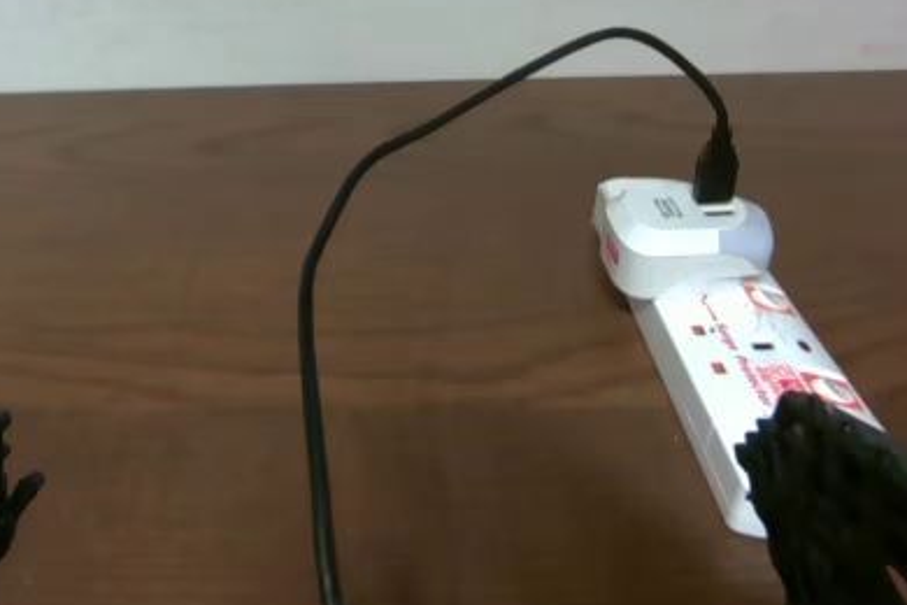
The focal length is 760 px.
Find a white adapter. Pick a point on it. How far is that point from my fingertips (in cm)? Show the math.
Where the fingertips would meet: pixel (363, 475), depth ≈ 9.5 cm
White adapter: pixel (731, 340), depth ≈ 30.7 cm
Ahead = object depth - fingertip depth = 30.7 - 9.5 = 21.2 cm
Right of the fingertips ≈ 15.0 cm
Down from the fingertips ≈ 2.3 cm
Straight-line distance = √(ahead² + right² + down²) = √(21.2² + 15.0² + 2.3²) = 26.1 cm
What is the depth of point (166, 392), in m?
0.332
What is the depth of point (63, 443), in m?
0.309
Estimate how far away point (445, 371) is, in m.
0.334
